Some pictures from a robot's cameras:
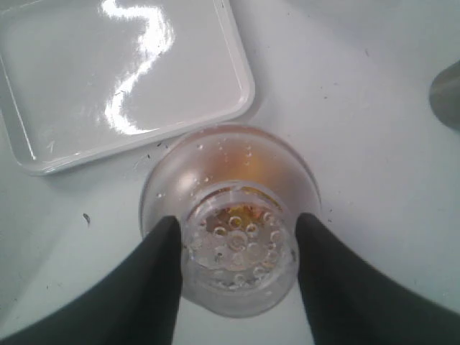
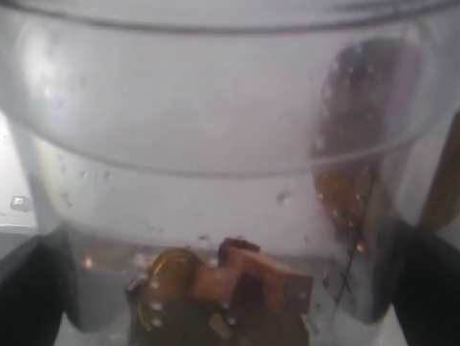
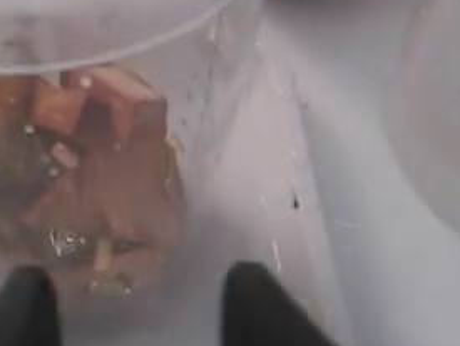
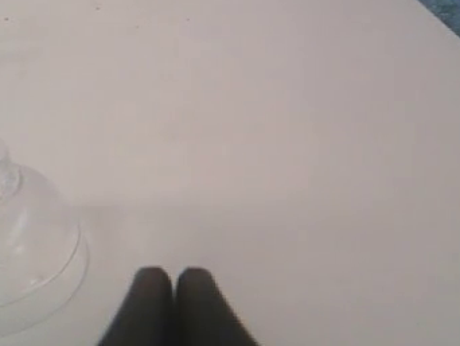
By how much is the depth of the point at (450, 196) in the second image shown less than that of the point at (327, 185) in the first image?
0.093 m.

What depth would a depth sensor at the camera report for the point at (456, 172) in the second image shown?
0.230 m.

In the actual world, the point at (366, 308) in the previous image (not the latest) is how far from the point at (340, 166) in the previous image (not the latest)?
0.047 m.

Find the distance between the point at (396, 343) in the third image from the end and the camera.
0.200 m.

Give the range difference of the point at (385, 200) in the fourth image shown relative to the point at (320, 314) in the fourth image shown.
0.067 m.

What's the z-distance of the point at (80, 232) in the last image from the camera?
0.364 m.

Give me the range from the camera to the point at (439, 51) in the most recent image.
0.533 m.

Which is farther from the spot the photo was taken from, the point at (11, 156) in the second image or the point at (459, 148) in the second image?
The point at (11, 156) in the second image.

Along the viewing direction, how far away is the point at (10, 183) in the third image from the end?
0.264 m.

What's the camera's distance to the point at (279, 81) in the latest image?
0.502 m.

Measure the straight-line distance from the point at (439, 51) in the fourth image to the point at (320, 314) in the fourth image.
0.287 m.

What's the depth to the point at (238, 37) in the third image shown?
0.278 m.

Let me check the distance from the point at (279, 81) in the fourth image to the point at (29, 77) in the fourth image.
0.197 m.

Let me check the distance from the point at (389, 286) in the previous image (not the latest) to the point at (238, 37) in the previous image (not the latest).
0.093 m.

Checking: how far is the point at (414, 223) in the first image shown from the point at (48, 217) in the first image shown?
0.343 m.

